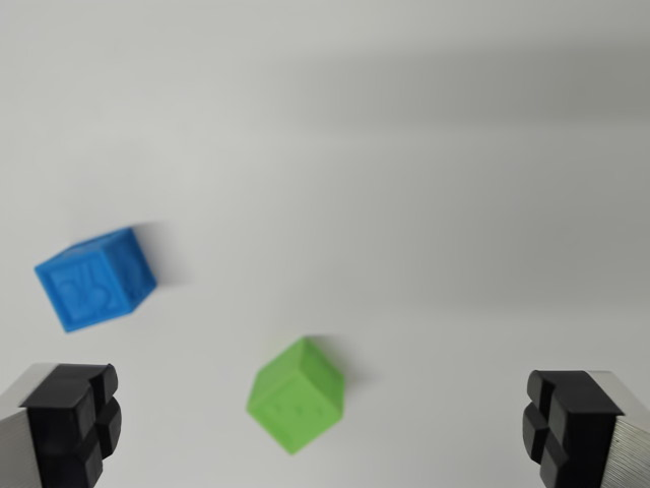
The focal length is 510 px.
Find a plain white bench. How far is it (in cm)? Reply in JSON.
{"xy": [406, 153], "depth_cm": 38.5}
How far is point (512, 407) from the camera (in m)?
0.445
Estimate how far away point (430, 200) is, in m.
0.396
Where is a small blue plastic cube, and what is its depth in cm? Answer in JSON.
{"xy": [94, 280], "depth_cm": 36.7}
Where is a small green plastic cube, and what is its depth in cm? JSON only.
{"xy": [296, 394], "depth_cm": 38.6}
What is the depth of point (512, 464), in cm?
46.1
